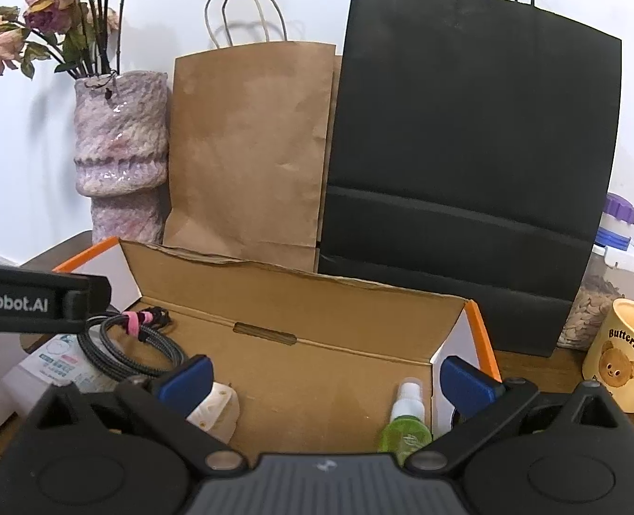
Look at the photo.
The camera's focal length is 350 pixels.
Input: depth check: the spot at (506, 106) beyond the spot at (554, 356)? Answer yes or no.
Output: No
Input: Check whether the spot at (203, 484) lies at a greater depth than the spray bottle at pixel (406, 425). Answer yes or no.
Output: No
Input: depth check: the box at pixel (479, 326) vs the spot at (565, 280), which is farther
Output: The spot at (565, 280)
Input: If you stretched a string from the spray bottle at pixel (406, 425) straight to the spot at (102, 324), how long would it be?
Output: Approx. 21.9 cm
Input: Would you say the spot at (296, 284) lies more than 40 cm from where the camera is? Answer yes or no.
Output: No
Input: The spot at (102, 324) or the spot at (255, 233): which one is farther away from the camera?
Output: The spot at (255, 233)
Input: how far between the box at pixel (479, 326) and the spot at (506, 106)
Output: Approx. 17.9 cm
